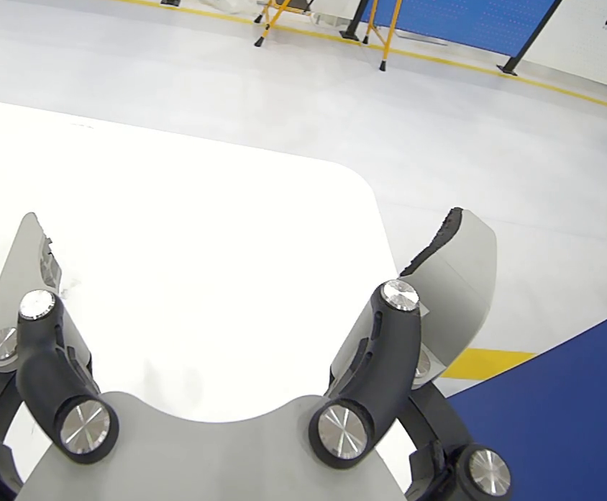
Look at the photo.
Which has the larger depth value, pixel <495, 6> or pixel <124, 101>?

Pixel <495, 6>.

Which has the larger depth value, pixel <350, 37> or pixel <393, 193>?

Pixel <350, 37>.

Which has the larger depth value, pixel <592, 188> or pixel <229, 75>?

Pixel <592, 188>.

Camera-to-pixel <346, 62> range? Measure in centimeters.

229 cm.

